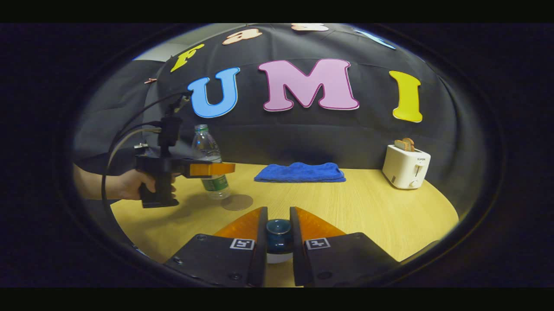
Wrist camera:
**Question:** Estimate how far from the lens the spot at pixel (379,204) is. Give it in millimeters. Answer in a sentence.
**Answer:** The spot at pixel (379,204) appears at a camera distance of 313 mm.

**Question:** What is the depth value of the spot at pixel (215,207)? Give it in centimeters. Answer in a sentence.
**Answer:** In camera coordinates, the spot at pixel (215,207) has a depth of 38.1 cm.

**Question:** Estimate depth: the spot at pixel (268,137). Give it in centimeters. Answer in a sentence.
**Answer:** From the lens, the spot at pixel (268,137) is about 62.0 cm away.

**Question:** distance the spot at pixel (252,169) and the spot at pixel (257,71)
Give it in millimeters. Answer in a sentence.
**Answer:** The direct distance between the spot at pixel (252,169) and the spot at pixel (257,71) works out to 539 mm.

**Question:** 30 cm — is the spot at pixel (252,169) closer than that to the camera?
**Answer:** Nope

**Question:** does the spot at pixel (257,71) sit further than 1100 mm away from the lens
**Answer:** Nope

